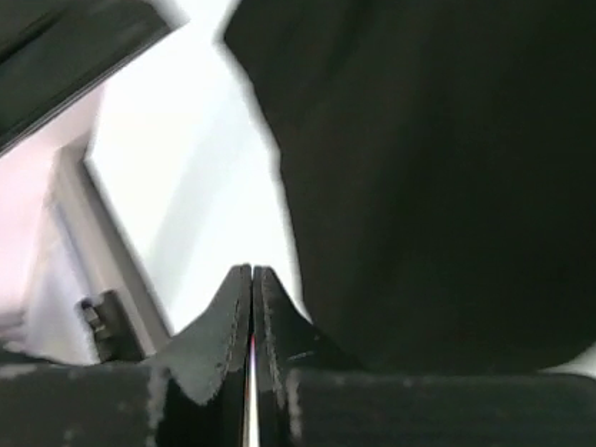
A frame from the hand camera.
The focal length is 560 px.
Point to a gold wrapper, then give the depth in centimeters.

There isn't a gold wrapper in this view.

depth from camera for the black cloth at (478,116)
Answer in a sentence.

The scene depth at the black cloth at (478,116) is 22.4 cm.

